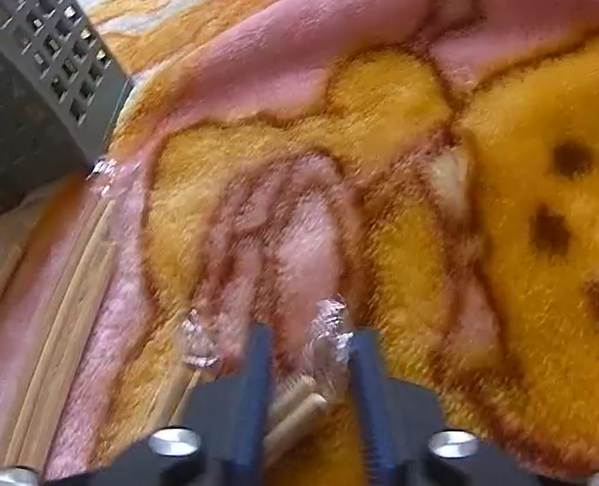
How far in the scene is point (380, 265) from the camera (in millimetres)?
137

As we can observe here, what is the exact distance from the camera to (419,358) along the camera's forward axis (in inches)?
4.65

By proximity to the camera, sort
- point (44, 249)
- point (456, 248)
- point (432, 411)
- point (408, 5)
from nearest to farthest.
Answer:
1. point (432, 411)
2. point (456, 248)
3. point (408, 5)
4. point (44, 249)

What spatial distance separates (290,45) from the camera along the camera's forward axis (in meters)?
0.203

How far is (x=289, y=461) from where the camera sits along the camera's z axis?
4.58 inches

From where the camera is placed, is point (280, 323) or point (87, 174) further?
point (87, 174)

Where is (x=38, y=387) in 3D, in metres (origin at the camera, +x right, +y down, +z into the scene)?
(-0.090, 0.051, 0.161)

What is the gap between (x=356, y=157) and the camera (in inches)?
6.34

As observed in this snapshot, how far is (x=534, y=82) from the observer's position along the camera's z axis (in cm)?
14.8

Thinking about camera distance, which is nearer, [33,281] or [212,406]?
[212,406]

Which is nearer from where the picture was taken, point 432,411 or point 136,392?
point 432,411

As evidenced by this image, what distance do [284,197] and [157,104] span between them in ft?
0.322

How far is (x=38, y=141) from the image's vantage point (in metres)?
0.213

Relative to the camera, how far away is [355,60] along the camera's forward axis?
188 mm

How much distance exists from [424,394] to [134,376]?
0.092 m

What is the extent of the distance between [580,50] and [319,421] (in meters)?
0.139

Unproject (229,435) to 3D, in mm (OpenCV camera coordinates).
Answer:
(-12, 33, 86)

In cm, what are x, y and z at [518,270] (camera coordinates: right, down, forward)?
(5.3, 0.7, 11.9)

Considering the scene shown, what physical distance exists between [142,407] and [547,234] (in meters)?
0.120

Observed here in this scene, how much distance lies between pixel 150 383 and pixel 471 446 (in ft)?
0.325

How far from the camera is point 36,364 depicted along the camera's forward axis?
0.556 feet

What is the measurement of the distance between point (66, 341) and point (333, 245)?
99 mm

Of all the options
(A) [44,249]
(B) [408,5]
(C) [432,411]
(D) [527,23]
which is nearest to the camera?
(C) [432,411]
